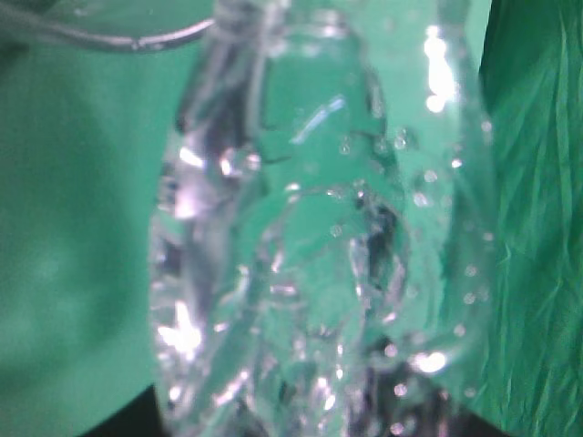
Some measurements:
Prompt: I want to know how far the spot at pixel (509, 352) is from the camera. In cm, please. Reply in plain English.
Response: Approximately 38.3 centimeters.

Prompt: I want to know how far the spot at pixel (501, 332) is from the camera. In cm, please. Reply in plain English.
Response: Approximately 38.8 centimeters.

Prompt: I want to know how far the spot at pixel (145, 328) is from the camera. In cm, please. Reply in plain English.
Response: Approximately 21.0 centimeters.

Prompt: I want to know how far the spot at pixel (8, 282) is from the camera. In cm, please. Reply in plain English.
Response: Approximately 16.5 centimeters.

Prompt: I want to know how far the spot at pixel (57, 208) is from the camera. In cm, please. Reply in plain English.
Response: Approximately 17.7 centimeters.

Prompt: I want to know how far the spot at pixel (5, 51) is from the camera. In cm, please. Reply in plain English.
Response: Approximately 16.1 centimeters.

